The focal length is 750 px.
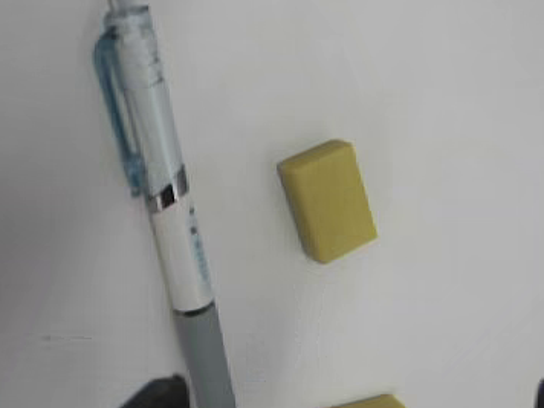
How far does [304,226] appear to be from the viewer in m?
0.226

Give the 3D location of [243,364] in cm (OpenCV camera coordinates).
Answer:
(-0.9, 5.0, 23.4)

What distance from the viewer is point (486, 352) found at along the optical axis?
276 millimetres

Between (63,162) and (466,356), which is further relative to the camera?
(466,356)

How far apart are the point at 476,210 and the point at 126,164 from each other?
0.124m

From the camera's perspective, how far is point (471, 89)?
248 millimetres

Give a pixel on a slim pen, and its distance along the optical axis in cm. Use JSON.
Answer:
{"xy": [168, 229], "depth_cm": 20.8}

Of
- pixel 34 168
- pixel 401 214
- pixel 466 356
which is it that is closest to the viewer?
pixel 34 168

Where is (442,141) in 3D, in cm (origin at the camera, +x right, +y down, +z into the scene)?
(5.7, -2.1, 24.8)

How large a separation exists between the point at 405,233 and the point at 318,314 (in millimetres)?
40

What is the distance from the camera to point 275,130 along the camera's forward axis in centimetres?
22.2

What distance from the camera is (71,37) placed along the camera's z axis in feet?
0.639

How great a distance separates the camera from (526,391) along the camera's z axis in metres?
0.290

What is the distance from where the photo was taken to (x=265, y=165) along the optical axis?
223 millimetres

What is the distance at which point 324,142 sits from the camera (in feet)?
0.752

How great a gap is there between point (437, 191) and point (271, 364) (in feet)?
0.262

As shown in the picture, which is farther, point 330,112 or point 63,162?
point 330,112

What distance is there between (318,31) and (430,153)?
0.057 m
